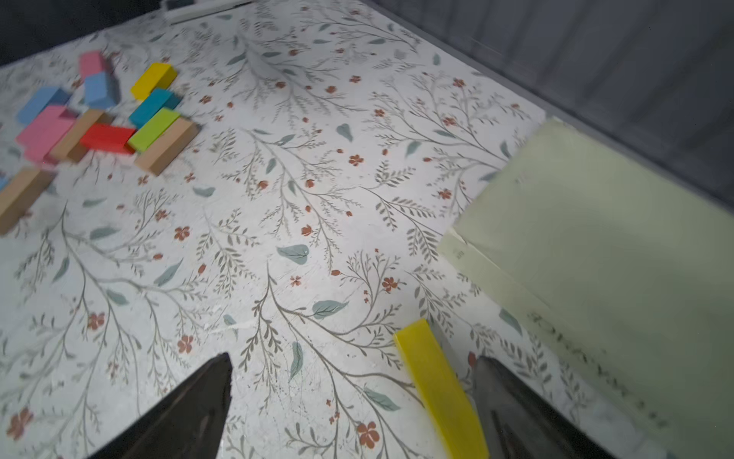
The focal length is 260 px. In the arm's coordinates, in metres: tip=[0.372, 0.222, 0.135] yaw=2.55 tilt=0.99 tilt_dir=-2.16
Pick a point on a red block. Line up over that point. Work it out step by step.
Red block: at (105, 137)
Spot straight below the gripper: (357, 379)
Gap right in the picture ≈ -0.313 m
Gap up in the picture ≈ 0.239 m
Picture right, in the arm's axes = (cos(yaw), sin(yaw)) = (cos(2.55), sin(2.55)) = (-0.830, 0.558)
Picture up, in the arm's axes = (-sin(yaw), cos(yaw)) = (-0.558, -0.830)
Move = gap right × picture right + gap up × picture up = -0.313 × (-0.830, 0.558) + 0.239 × (-0.558, -0.830) = (0.126, -0.373) m
New position = tip + move = (0.372, 0.222) + (0.126, -0.373) = (0.498, -0.151) m
Distance to move = √(0.126² + (-0.373)²) = 0.394 m
Lined up already (within 0.02 m)? 0.394 ≥ 0.02, so no
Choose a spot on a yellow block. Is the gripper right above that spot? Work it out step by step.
Yellow block: at (444, 399)
Spot straight below the gripper: (357, 379)
Gap right in the picture ≈ 0.063 m
Gap up in the picture ≈ -0.011 m
Picture right, in the arm's axes = (cos(yaw), sin(yaw)) = (cos(2.55), sin(2.55)) = (-0.830, 0.558)
Picture up, in the arm's axes = (-sin(yaw), cos(yaw)) = (-0.558, -0.830)
Move = gap right × picture right + gap up × picture up = 0.063 × (-0.830, 0.558) + (-0.011) × (-0.558, -0.830) = (-0.046, 0.044) m
New position = tip + move = (0.372, 0.222) + (-0.046, 0.044) = (0.326, 0.266) m
Distance to move = √((-0.046)² + 0.044²) = 0.064 m
Lined up (within 0.02 m)? 0.064 ≥ 0.02, so no
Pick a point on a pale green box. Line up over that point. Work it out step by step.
Pale green box: at (592, 247)
Spot straight below the gripper: (357, 379)
Gap right in the picture ≈ 0.183 m
Gap up in the picture ≈ 0.084 m
Picture right, in the arm's axes = (cos(yaw), sin(yaw)) = (cos(2.55), sin(2.55)) = (-0.830, 0.558)
Picture up, in the arm's axes = (-sin(yaw), cos(yaw)) = (-0.558, -0.830)
Move = gap right × picture right + gap up × picture up = 0.183 × (-0.830, 0.558) + 0.084 × (-0.558, -0.830) = (-0.199, 0.032) m
New position = tip + move = (0.372, 0.222) + (-0.199, 0.032) = (0.173, 0.254) m
Distance to move = √((-0.199)² + 0.032²) = 0.202 m
Lined up already (within 0.02 m)? 0.202 ≥ 0.02, so no
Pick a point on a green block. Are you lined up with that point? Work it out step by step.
Green block: at (143, 137)
Spot straight below the gripper: (357, 379)
Gap right in the picture ≈ -0.263 m
Gap up in the picture ≈ 0.238 m
Picture right, in the arm's axes = (cos(yaw), sin(yaw)) = (cos(2.55), sin(2.55)) = (-0.830, 0.558)
Picture up, in the arm's axes = (-sin(yaw), cos(yaw)) = (-0.558, -0.830)
Move = gap right × picture right + gap up × picture up = -0.263 × (-0.830, 0.558) + 0.238 × (-0.558, -0.830) = (0.085, -0.344) m
New position = tip + move = (0.372, 0.222) + (0.085, -0.344) = (0.457, -0.122) m
Distance to move = √(0.085² + (-0.344)²) = 0.354 m
Lined up (within 0.02 m)? 0.354 ≥ 0.02, so no
